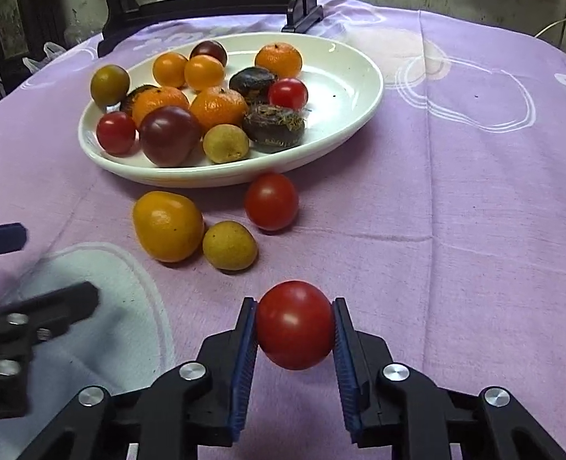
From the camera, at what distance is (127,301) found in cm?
17.0

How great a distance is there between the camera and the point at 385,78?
299 mm

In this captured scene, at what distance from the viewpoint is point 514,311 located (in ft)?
0.468

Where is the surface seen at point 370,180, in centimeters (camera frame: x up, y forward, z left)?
(3.2, 21.5, -5.7)

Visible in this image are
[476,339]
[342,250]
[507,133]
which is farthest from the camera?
[507,133]

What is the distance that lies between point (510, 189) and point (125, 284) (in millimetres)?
254

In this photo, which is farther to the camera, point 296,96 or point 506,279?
point 296,96

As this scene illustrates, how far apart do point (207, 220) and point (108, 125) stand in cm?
11.0

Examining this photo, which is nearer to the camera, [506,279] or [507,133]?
[506,279]

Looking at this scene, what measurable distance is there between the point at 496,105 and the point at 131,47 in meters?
0.524

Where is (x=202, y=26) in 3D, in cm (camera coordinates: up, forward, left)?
(32.6, 46.4, 13.2)

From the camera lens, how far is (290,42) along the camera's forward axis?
32.8 centimetres

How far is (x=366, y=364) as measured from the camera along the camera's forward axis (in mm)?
82

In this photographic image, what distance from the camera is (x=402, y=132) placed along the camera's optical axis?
0.243 meters

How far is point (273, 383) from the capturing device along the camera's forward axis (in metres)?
0.138

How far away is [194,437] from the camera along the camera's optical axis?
6.3cm

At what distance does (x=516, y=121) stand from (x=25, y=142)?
513mm

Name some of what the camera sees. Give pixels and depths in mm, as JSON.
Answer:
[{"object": "red tomato", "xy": [271, 201], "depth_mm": 180}, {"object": "round table", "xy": [541, 233], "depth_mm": 169}]
